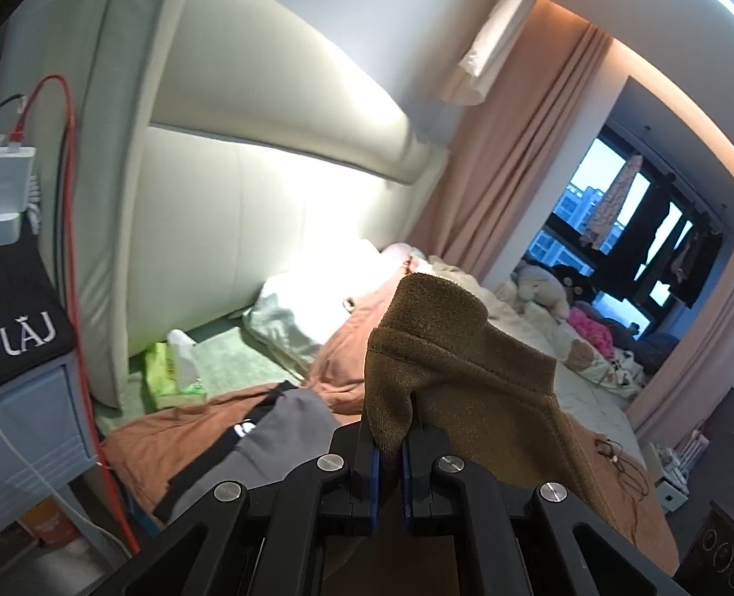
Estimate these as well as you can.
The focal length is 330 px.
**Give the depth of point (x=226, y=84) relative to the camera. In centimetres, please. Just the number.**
37.4

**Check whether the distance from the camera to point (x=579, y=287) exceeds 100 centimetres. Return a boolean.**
true

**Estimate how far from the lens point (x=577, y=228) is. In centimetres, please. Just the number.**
216.0

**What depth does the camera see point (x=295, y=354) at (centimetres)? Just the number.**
67.8

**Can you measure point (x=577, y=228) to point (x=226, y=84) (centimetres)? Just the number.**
256.5

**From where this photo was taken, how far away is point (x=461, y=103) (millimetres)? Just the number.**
1258

